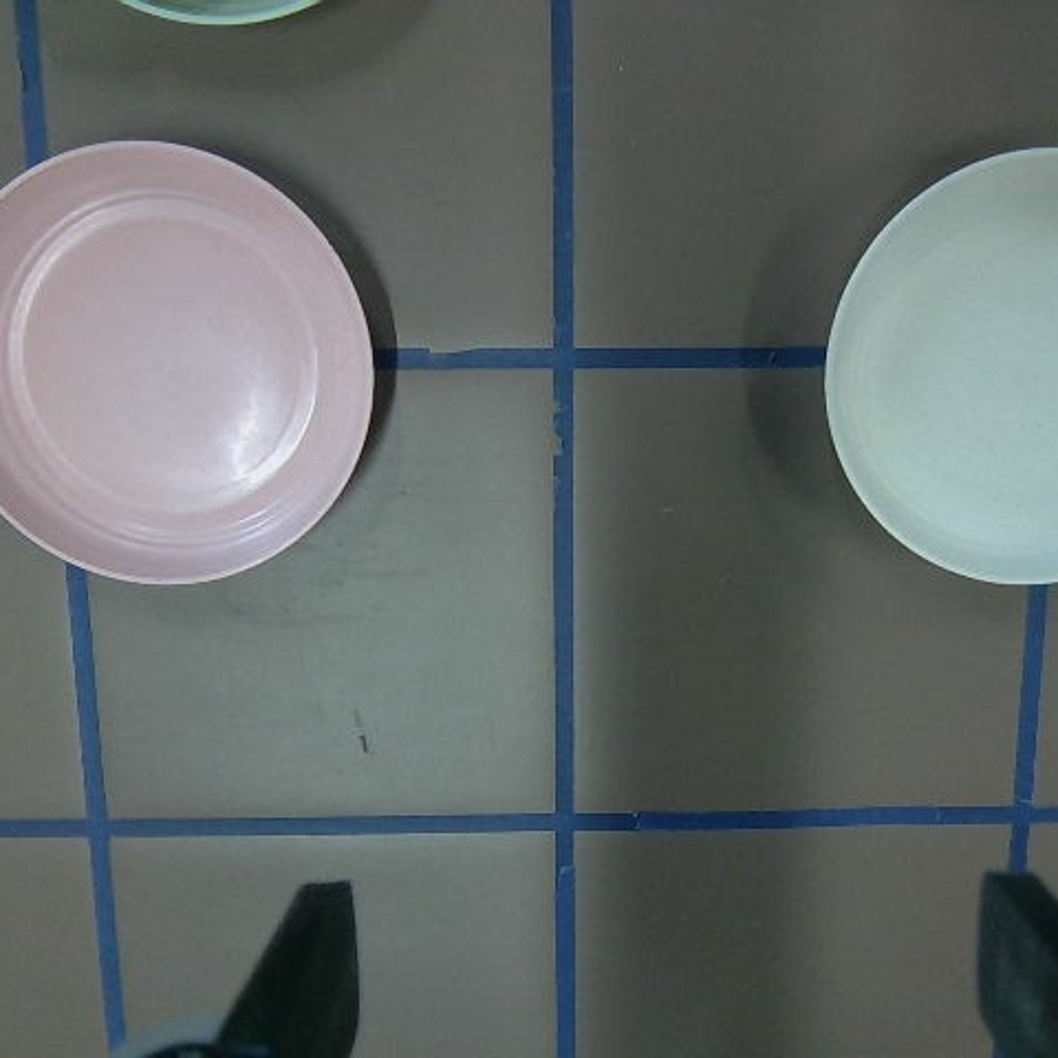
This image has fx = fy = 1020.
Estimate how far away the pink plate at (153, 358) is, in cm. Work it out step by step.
Physical span: about 20.2 cm
Opposite edges: (152, 142), (152, 583)
Span in the image = 583 - 142 = 441 px
Depth = focal length * physical span / span in the image = 1020 * 20.2 / 441 = 46.7 cm
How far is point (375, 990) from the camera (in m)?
0.55
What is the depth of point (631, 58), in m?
0.47
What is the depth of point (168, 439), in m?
0.49
